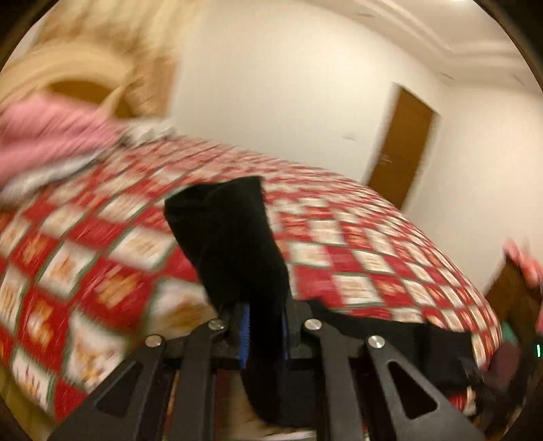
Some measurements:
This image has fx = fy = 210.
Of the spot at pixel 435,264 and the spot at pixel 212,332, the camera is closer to the spot at pixel 212,332.
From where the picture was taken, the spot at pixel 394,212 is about 99.2 cm away.
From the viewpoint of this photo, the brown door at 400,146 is 220.2 cm away.
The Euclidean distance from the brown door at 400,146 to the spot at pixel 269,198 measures 263.1 cm.
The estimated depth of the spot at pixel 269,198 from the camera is 61.9 cm.
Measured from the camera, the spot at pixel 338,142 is 222.8 cm away.
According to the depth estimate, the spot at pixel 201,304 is 22.4 cm from the camera.
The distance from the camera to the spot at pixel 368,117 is 206.3 cm.
